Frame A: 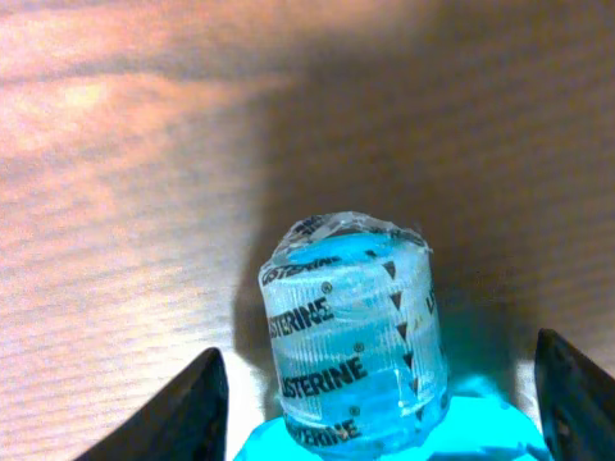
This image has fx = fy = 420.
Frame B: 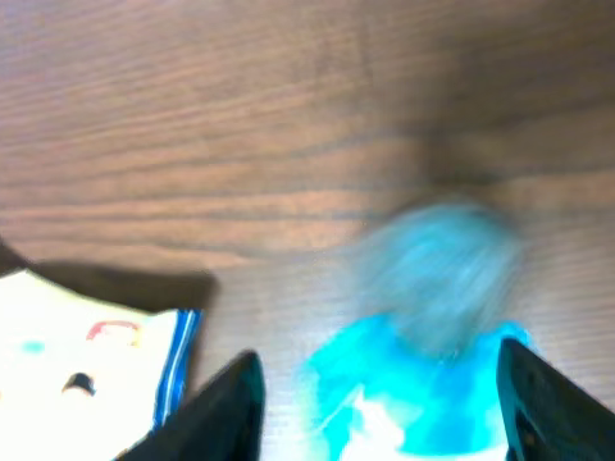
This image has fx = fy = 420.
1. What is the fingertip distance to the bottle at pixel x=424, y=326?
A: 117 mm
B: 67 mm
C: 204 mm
A: 117 mm
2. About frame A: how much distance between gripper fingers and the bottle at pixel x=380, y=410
22 mm
